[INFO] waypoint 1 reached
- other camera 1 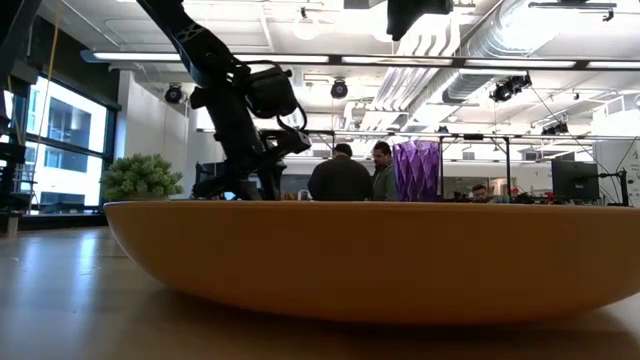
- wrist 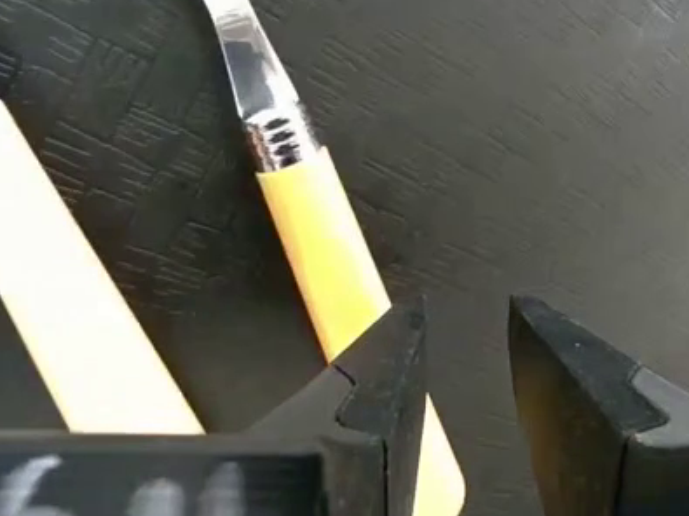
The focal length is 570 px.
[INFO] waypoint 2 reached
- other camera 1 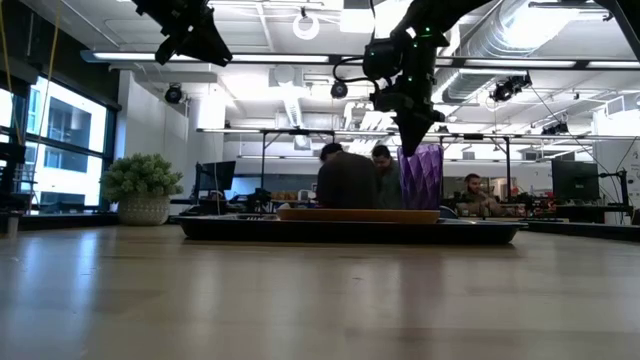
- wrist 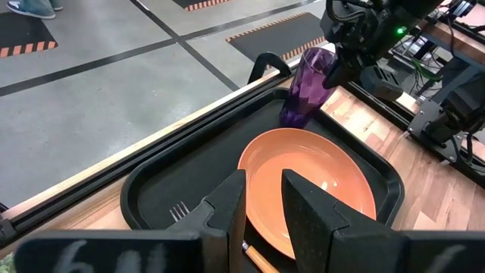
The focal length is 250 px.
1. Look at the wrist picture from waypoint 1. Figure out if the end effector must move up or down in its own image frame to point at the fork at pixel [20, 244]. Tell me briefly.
Up, in the image.
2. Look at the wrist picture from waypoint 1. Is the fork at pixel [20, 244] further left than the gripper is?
Yes
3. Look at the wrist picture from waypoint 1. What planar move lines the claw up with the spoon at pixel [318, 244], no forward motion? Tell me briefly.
Translate 30 millimeters left and 15 millimeters up.
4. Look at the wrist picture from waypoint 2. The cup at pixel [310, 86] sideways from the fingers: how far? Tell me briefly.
108 millimeters right, roughly.
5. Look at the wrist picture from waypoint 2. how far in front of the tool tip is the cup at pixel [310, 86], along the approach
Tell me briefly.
About 353 millimeters.
